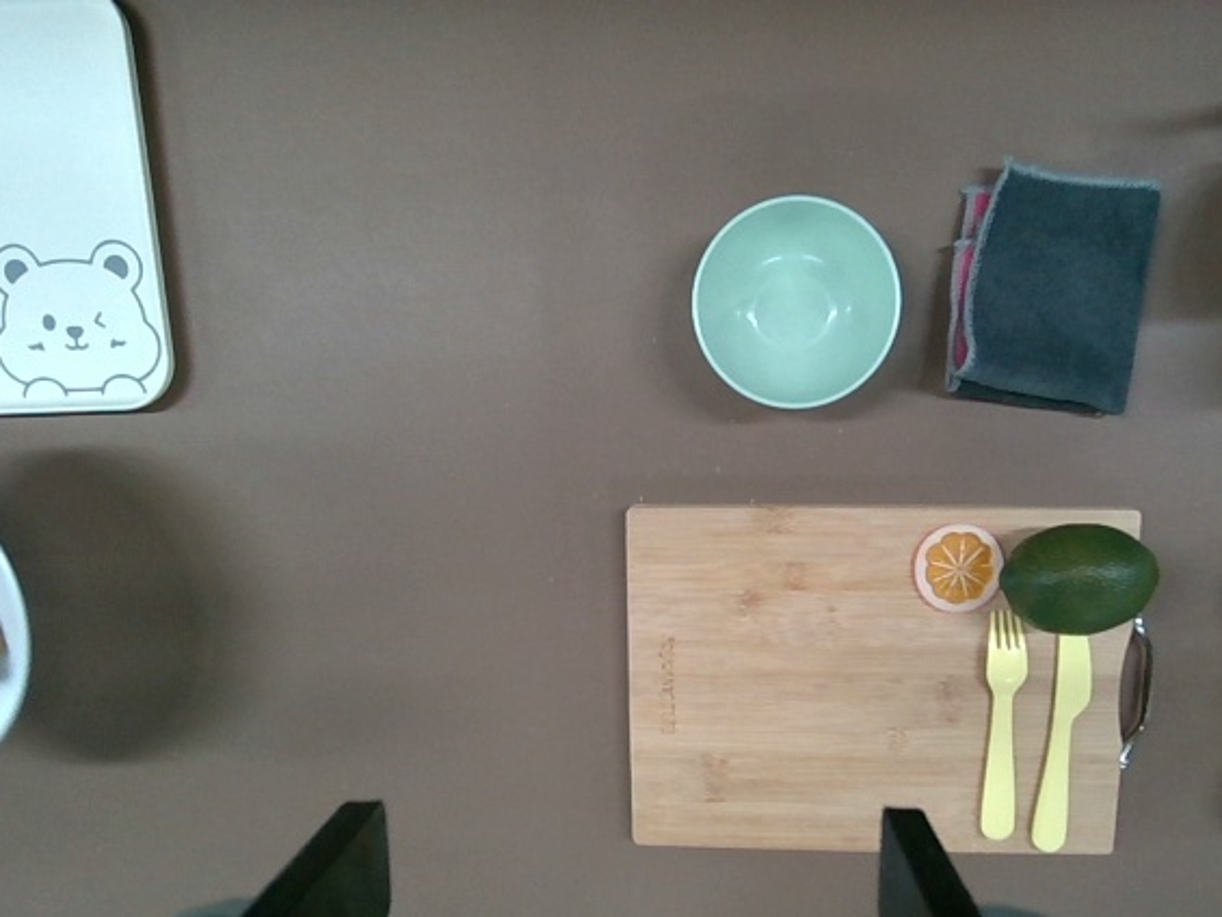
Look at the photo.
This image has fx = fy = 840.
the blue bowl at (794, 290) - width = 12.2 cm.
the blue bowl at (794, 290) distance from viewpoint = 52.7 cm.
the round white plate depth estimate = 54.0 cm.
